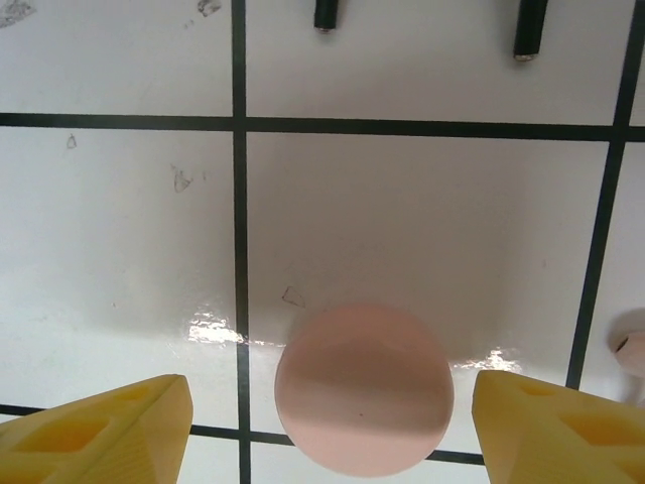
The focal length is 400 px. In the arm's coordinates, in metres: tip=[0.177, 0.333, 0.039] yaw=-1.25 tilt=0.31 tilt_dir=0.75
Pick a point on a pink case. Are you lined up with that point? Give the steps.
Pink case: pixel (363, 388)
Where the gripper would land: (337, 364)
Offset right in the picture ≈ 0.007 m
Offset up in the picture ≈ -0.007 m
Picture right, in the arm's axes = (cos(yaw), sin(yaw)) = (cos(-1.25), sin(-1.25)) = (0.315, -0.949)
Picture up, in the arm's axes = (-sin(yaw), cos(yaw)) = (0.949, 0.315)
Move = offset right * picture right + offset up * picture up = 0.007 * (0.315, -0.949) + (-0.007) * (0.949, 0.315) = (-0.004, -0.009) m
Goal = tip + move = (0.177, 0.333) + (-0.004, -0.009) = (0.173, 0.324) m
Length of the move = sqrt((-0.004)^2 + (-0.009)^2) = 0.010 m
Lined up (within 0.02 m)? 0.010 < 0.02, so yes
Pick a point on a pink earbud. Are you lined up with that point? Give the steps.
Pink earbud: pixel (630, 343)
Where the gripper would land: (337, 364)
Offset right in the picture ≈ 0.082 m
Offset up in the picture ≈ 0.001 m
Picture right, in the arm's axes = (cos(yaw), sin(yaw)) = (cos(-1.25), sin(-1.25)) = (0.315, -0.949)
Picture up, in the arm's axes = (-sin(yaw), cos(yaw)) = (0.949, 0.315)
Move = offset right * picture right + offset up * picture up = 0.082 * (0.315, -0.949) + 0.001 * (0.949, 0.315) = (0.027, -0.078) m
Goal = tip + move = (0.177, 0.333) + (0.027, -0.078) = (0.204, 0.255) m
Length of the move = sqrt(0.027^2 + (-0.078)^2) = 0.083 m
Lined up (within 0.02 m)? 0.083 >= 0.02, so no
